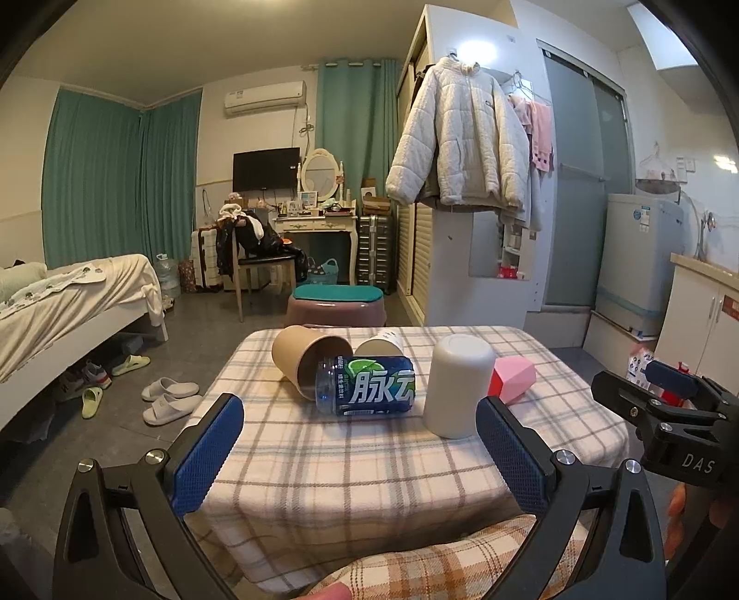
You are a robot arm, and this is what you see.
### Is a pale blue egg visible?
Nope.

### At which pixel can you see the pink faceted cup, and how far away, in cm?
(513, 376), 30 cm

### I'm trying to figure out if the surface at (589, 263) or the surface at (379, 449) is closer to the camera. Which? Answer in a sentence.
The surface at (379, 449) is nearer.

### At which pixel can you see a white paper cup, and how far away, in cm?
(380, 344), 37 cm

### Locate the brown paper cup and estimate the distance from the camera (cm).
(306, 357), 34 cm

